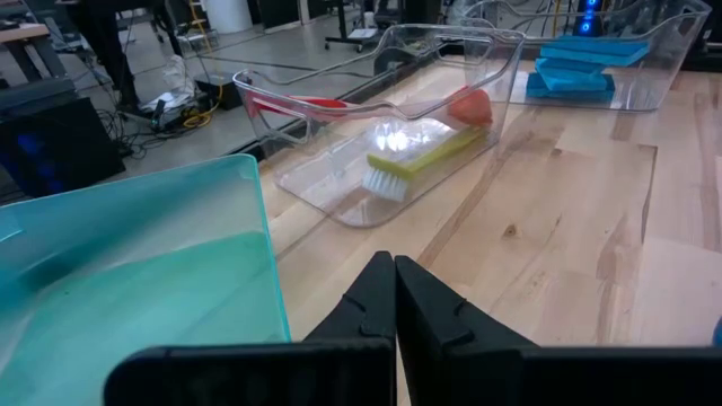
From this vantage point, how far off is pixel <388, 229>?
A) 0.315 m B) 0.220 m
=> A
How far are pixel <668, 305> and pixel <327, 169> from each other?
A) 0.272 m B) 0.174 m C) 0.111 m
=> A
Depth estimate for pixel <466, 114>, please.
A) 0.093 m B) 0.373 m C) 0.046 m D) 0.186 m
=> B
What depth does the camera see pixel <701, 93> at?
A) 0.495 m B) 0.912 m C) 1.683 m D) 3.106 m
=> A
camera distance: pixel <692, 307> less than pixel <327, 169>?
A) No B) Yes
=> B
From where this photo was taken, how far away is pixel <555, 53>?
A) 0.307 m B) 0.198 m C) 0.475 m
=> C
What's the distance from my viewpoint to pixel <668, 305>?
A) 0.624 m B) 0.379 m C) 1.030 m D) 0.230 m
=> D
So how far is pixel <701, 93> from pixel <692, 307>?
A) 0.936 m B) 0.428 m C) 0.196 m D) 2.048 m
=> B
